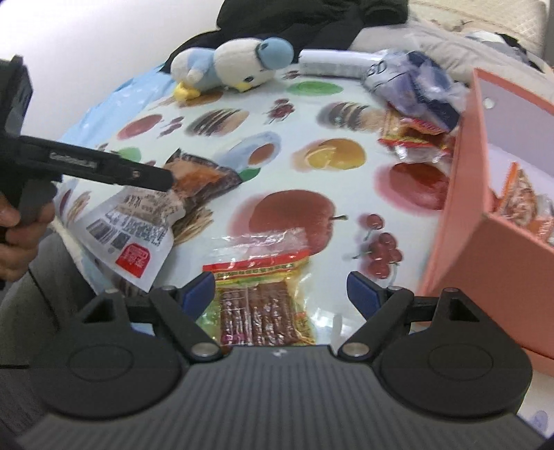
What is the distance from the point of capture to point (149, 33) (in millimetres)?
1032

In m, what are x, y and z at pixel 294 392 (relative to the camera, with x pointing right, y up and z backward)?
(0.003, -0.036, -0.043)

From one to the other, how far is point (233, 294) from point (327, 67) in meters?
0.476

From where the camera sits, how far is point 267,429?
3.3 centimetres

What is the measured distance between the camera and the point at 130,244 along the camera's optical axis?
0.204 m

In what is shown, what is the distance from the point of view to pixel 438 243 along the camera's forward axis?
177 mm

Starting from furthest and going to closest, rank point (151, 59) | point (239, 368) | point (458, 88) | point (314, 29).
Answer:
point (151, 59) → point (314, 29) → point (458, 88) → point (239, 368)

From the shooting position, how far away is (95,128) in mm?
490

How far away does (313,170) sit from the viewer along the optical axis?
0.970 ft

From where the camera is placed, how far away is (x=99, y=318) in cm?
6.6

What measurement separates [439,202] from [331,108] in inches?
9.22

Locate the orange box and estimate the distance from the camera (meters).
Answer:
[492,215], 0.082 meters

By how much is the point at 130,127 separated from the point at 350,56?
479mm

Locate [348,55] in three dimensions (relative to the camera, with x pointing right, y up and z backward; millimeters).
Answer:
(139, 324, -438)

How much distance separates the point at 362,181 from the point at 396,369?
0.820 ft

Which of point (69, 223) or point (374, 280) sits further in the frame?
point (69, 223)

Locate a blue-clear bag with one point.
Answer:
(416, 83)

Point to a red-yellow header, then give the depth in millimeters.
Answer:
(260, 264), 216 millimeters

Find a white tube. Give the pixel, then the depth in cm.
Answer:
(332, 64), 45.6 cm

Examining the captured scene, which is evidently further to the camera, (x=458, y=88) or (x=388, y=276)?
(x=458, y=88)

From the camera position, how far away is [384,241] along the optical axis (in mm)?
221
